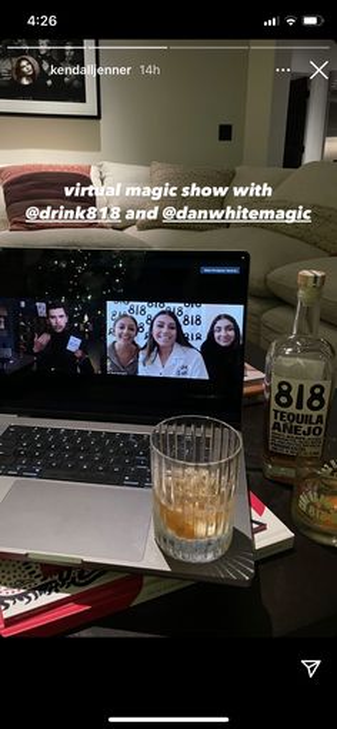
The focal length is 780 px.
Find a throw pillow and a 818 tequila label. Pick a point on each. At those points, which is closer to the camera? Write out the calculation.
Throw pillow: at (184, 197), depth ≈ 372.0 cm
818 tequila label: at (297, 415), depth ≈ 107.5 cm
Depths: 107.5 < 372.0
Closer: 818 tequila label
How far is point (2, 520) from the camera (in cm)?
96.3
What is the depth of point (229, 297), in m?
1.131
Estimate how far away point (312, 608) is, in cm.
89.9
